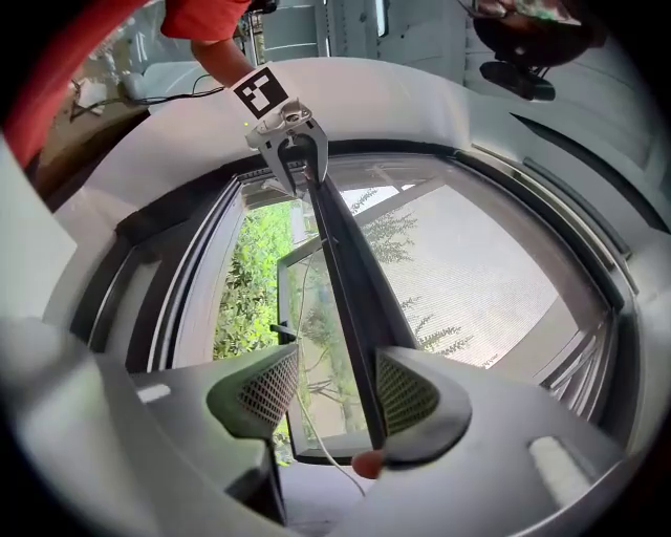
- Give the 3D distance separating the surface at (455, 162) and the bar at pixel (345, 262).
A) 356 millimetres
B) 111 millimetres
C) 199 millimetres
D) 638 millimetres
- D
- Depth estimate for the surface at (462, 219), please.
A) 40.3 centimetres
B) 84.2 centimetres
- A
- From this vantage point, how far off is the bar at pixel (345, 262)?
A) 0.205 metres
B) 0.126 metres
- B
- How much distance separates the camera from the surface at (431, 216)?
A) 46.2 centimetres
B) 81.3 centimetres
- A
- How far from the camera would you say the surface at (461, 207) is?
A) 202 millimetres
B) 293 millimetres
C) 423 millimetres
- C
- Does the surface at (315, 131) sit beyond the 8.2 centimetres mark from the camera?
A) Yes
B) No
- A
